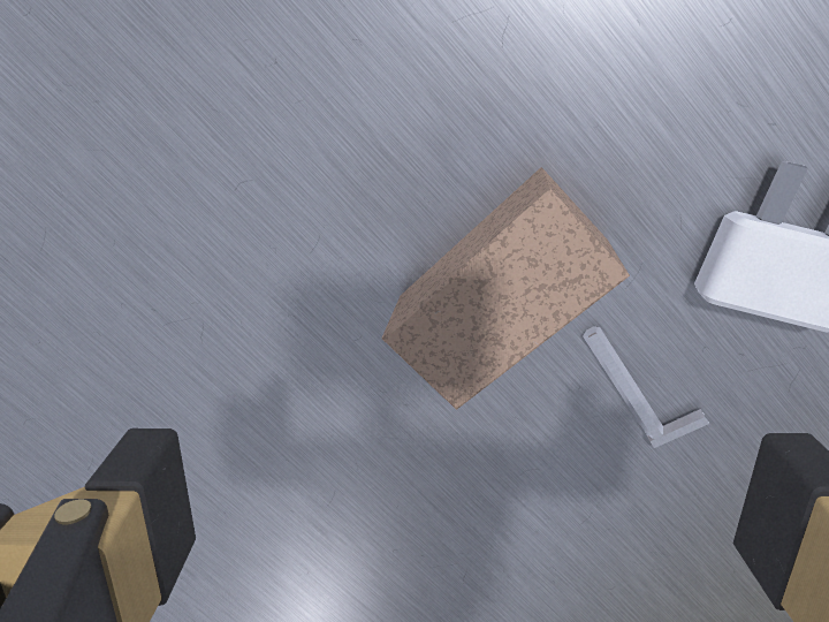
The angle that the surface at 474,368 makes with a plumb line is 90°.
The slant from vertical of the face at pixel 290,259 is 90°.
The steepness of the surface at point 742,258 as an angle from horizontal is 2°.
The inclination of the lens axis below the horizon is 66°.
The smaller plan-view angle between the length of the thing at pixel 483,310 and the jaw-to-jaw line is 46°.
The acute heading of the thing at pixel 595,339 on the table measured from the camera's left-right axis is 55°.
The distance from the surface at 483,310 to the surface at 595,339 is 2 inches.
